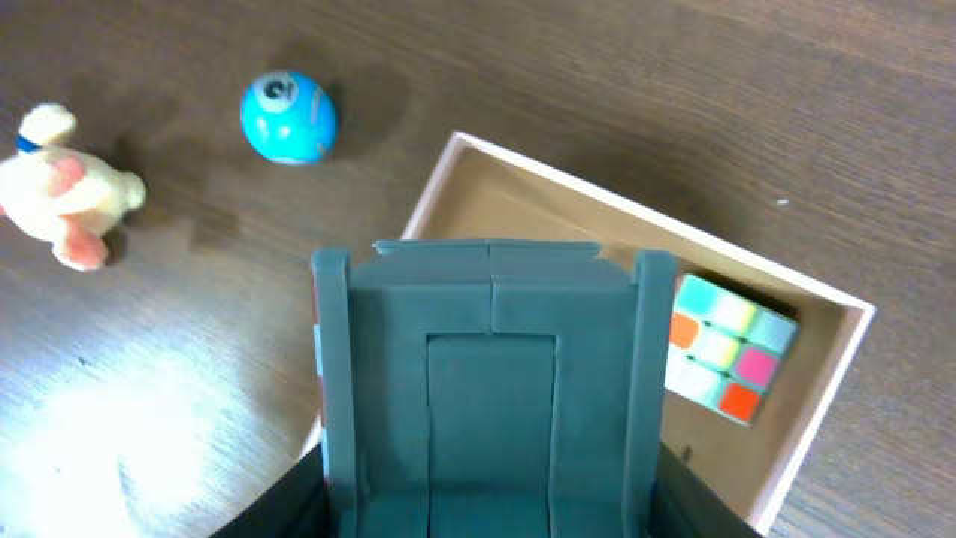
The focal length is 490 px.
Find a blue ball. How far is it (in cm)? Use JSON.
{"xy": [290, 121], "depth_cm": 30.3}
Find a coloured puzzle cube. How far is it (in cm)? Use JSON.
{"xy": [732, 336], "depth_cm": 23.5}
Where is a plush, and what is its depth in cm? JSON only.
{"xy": [67, 196], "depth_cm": 32.7}
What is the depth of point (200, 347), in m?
0.358
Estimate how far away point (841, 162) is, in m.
0.285
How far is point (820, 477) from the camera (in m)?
0.273
